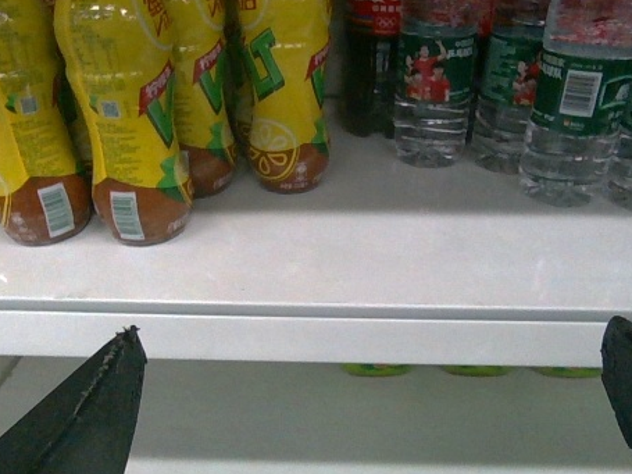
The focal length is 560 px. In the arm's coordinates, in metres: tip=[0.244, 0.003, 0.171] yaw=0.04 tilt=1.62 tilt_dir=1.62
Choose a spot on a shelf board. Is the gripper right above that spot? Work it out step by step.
Shelf board: pixel (397, 263)
Where the gripper would land: below the image
Offset right in the image ≈ 0.044 m
Offset up in the image ≈ 0.243 m
Image right, in the arm's axes = (cos(yaw), sin(yaw)) = (cos(0.04), sin(0.04)) = (0.999, 0.040)
Image up, in the arm's axes = (-sin(yaw), cos(yaw)) = (-0.040, 0.999)
Move = offset right × image right + offset up × image up = 0.044 × (0.999, 0.040) + 0.243 × (-0.040, 0.999) = (0.034, 0.245) m
Target = tip + move = (0.244, 0.003) + (0.034, 0.245) = (0.278, 0.248) m
Distance to move = √(0.034² + 0.245²) = 0.247 m
Lined up (within 0.02 m)? 0.247 ≥ 0.02, so no
